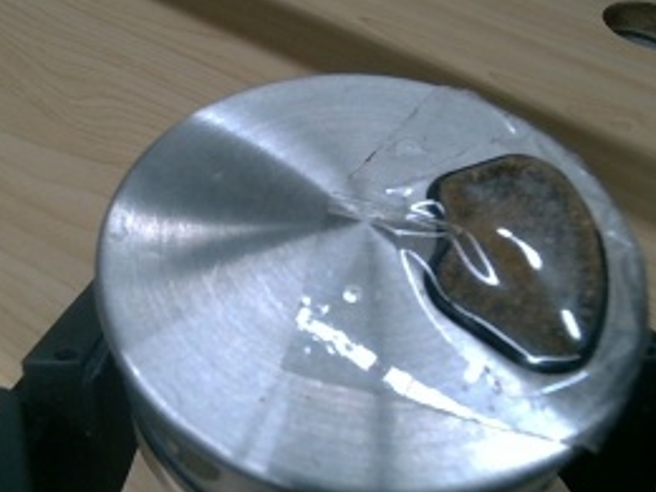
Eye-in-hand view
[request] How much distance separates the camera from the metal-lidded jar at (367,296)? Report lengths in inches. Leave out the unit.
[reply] 2.7
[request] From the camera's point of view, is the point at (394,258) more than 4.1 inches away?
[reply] No
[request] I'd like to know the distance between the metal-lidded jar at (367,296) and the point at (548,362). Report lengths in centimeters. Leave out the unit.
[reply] 2.2
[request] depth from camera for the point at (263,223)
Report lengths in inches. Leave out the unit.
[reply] 2.9
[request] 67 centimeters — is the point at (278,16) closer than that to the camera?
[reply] Yes
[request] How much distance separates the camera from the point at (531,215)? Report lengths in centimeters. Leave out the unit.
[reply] 7.6
